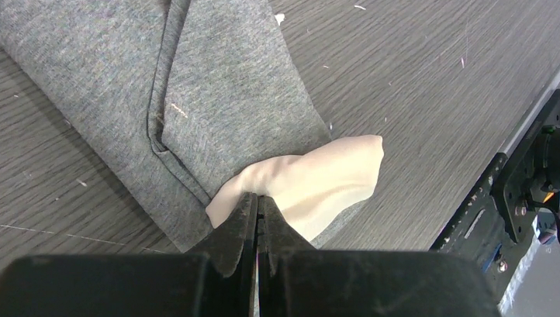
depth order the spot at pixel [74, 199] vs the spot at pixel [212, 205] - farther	the spot at pixel [212, 205]
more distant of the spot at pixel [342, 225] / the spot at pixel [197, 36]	the spot at pixel [342, 225]
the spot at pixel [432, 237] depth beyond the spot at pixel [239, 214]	14.0 centimeters
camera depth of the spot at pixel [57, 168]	11.2 centimeters
